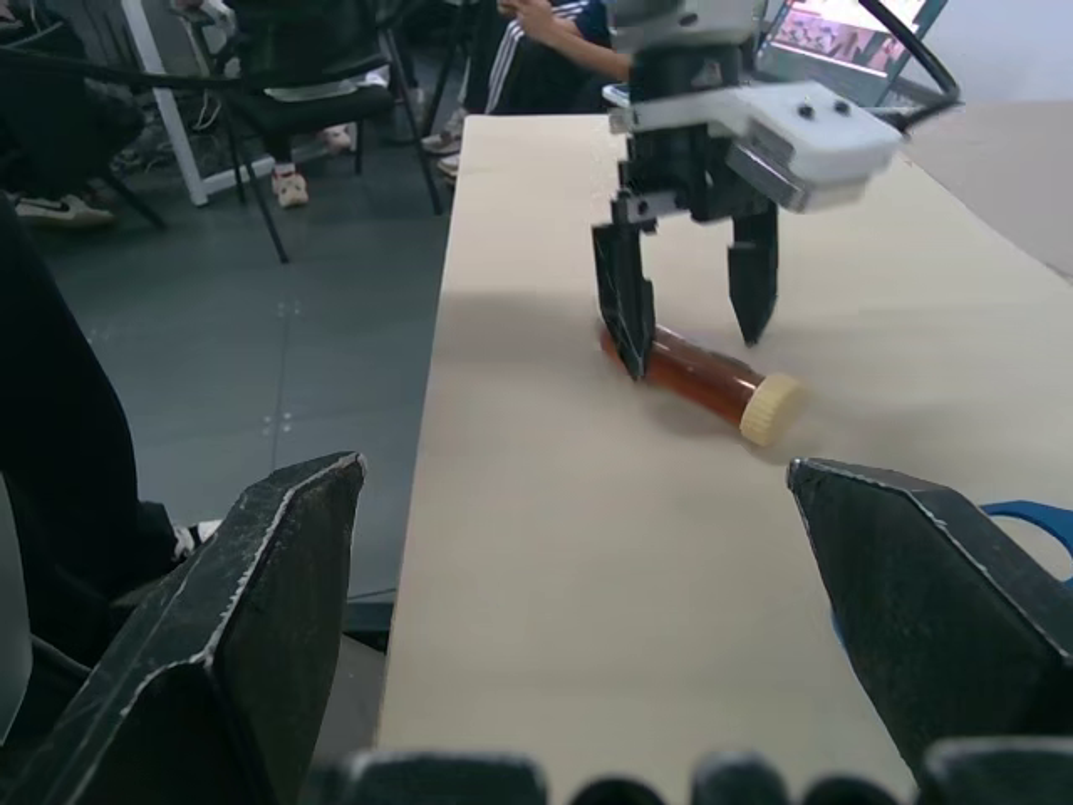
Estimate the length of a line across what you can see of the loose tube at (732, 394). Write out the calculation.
True size: about 7.0 cm
Edges: (649, 361), (794, 419)
Size in pixels = sqrt((794 - 649)^2 + (419 - 361)^2) = 156 px
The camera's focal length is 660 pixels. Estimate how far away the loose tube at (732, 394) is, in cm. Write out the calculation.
Distance from the camera = focal length * true size / size in pixels = 660 * 7.0 / 156 = 29.6 cm
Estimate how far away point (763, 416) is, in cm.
28.1
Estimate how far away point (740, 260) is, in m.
0.32
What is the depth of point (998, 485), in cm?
26.9
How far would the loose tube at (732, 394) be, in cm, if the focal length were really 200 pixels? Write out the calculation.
Distance from the camera = focal length * true size / size in pixels = 200 * 7.0 / 156 = 9.0 cm
